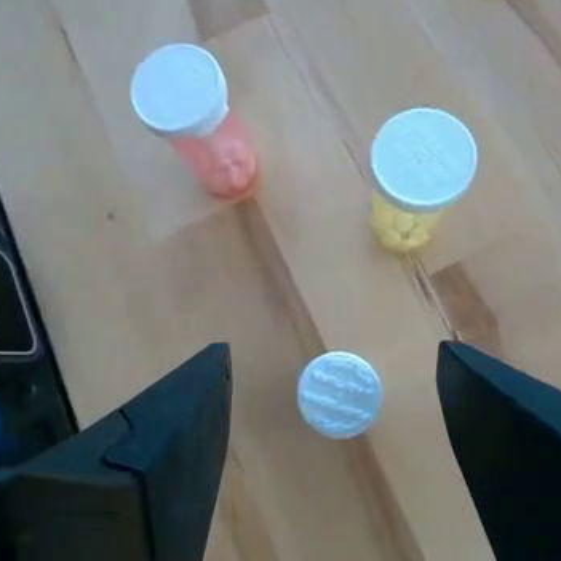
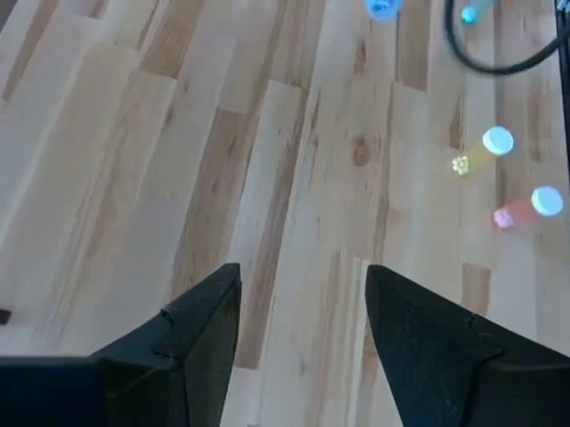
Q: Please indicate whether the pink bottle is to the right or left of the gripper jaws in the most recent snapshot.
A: Right.
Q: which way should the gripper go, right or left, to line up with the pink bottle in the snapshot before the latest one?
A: Left.
